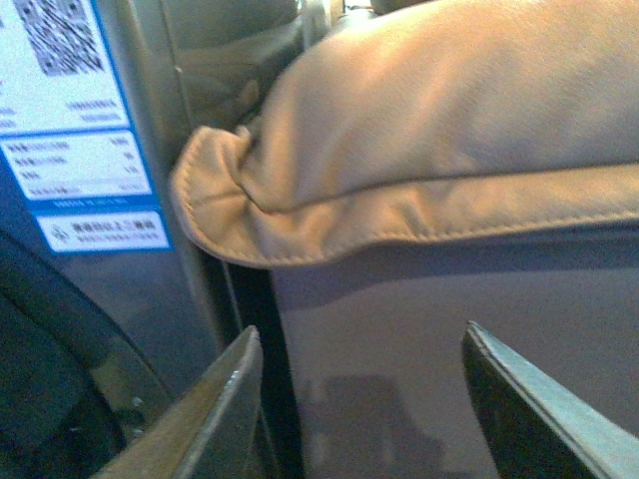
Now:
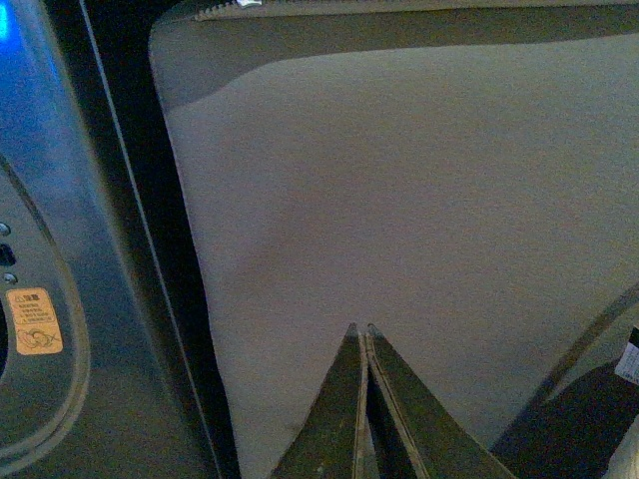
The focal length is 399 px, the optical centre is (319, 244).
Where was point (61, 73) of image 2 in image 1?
[203, 305]
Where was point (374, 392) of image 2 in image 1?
on the gripper
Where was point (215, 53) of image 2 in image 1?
[330, 276]
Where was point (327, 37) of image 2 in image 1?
[431, 266]
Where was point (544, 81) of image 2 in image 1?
[621, 294]
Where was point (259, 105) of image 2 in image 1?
[365, 312]
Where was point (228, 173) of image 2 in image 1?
[332, 357]
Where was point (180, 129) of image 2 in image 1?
[293, 326]
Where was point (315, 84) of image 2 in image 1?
[416, 298]
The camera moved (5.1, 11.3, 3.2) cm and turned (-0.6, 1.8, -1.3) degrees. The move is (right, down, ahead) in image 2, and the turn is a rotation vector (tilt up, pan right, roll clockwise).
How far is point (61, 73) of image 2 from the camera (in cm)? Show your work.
Match in image 1: (203, 305)
Lens distortion: small
Corrected for the turn = (203, 305) rotated by (0.6, -1.8, 1.3) degrees = (188, 298)
Shift in y = 298 - 73 = 225 px
Pixels from centre = 298 - 244 = 54 px
Depth = (focal length × move down - pixels from centre × move ahead) / shift = (399 × 11.3 - 54 × 3.2) / 225 = (4508.7 - 172.8) / 225 = 4335.9 / 225 = 19.3 cm
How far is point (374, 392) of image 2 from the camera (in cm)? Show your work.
Match in image 1: it moves with the camera, so can't triangulate
Depth ≈ 8.3 cm
